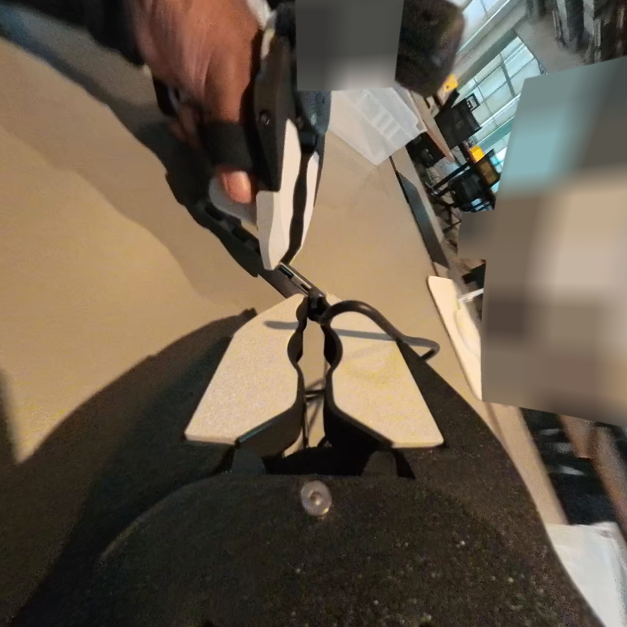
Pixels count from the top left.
Estimate, in the real 3D scene, the distance from the spot at pixel (183, 106) to the spot at pixel (162, 13).
[A] 3.6 in
[B] 1.7 in
[C] 7.7 in
Answer: [B] 1.7 in
Would you say the spot at pixel (183, 106) or the spot at pixel (284, 36) is farther from the camera?
[A] the spot at pixel (284, 36)
[B] the spot at pixel (183, 106)
Answer: [B] the spot at pixel (183, 106)
By how much does the camera's distance to the spot at pixel (592, 541) exceed its distance to the spot at pixel (70, 84)?
[A] 1.7 in
[B] 2.6 in
Answer: [B] 2.6 in
